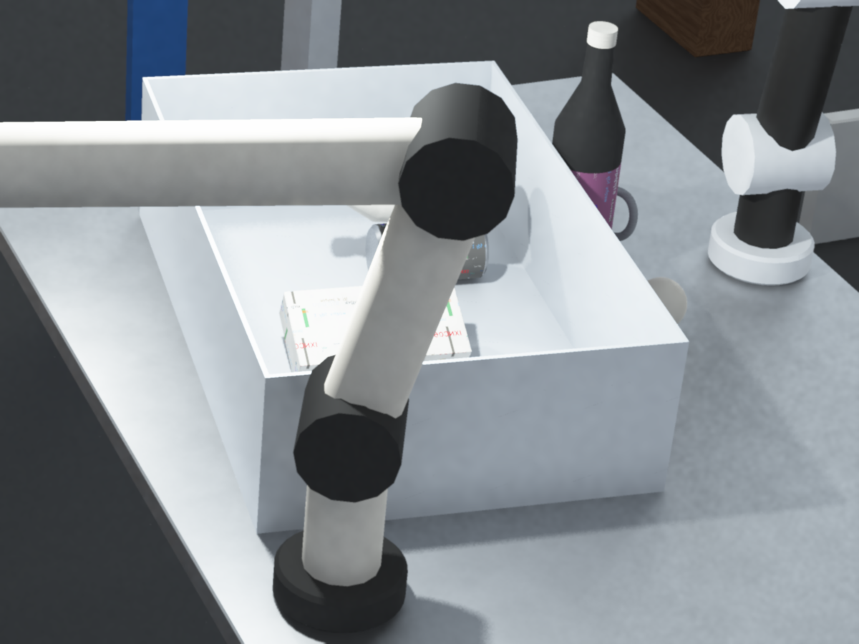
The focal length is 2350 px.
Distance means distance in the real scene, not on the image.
As the crow flies, pixel 543,366 to pixel 379,17 is three hundred thirty-four centimetres.
Seen from the camera, pixel 218,338 lies at a depth of two hundred twenty-four centimetres.
The range from the camera to pixel 605,316 is two hundred thirty-six centimetres.
Going straight from pixel 546,479 to pixel 634,270 covers twenty-three centimetres.
The distance between the lens and pixel 546,479 is two hundred twenty centimetres.
Pixel 657,375 and pixel 605,316 sit about nineteen centimetres from each other.
Seen from the camera, pixel 543,366 lies at a depth of two hundred thirteen centimetres.
From the viewpoint of this photo, pixel 379,17 is five hundred thirty-eight centimetres away.
